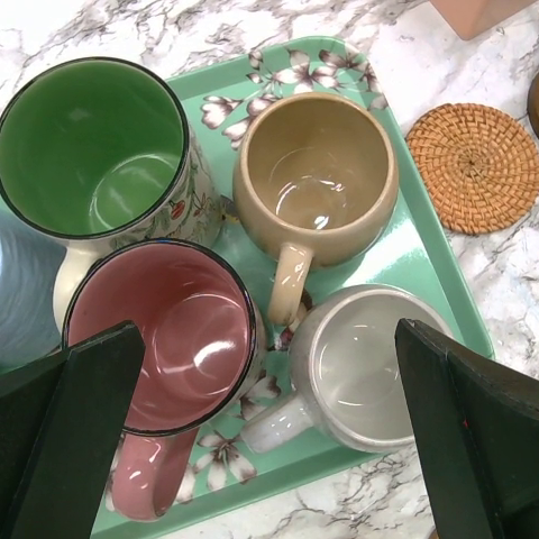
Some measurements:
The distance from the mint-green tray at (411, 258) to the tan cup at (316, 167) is 10 cm.
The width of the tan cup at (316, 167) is 9 cm.
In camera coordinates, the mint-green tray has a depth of 32 cm.
